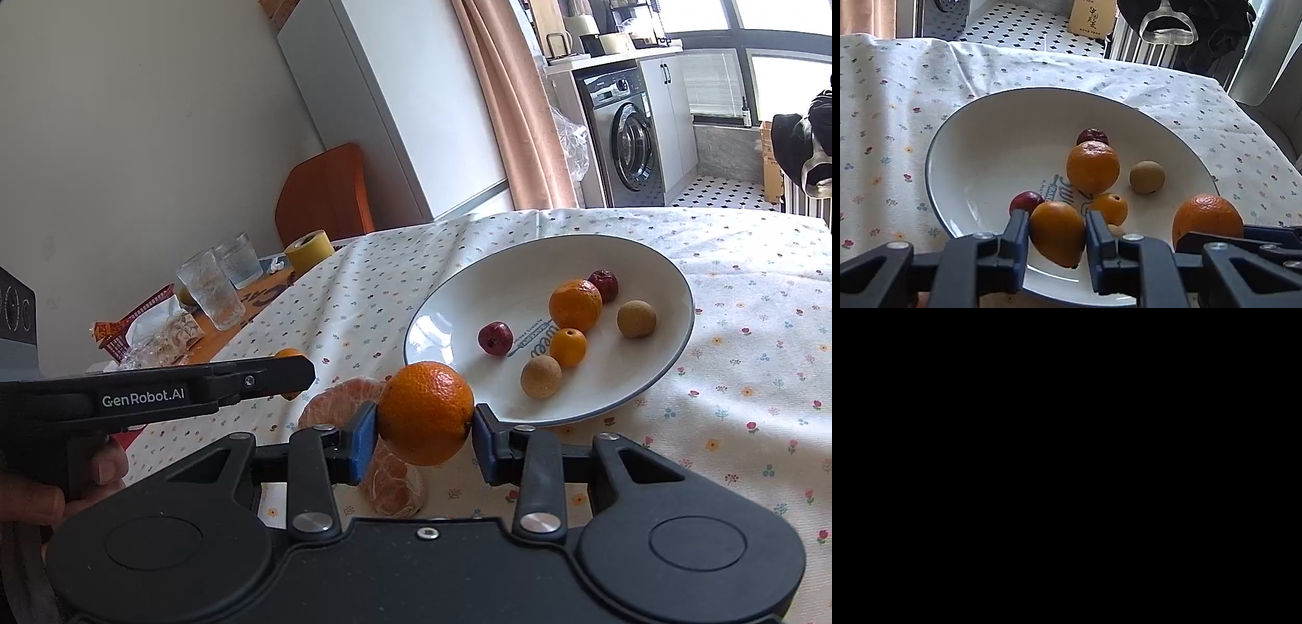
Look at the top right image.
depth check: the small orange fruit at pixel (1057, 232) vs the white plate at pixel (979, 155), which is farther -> white plate
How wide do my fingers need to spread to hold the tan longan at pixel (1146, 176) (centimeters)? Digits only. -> 2.9
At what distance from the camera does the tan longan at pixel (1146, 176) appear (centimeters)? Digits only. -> 29.4
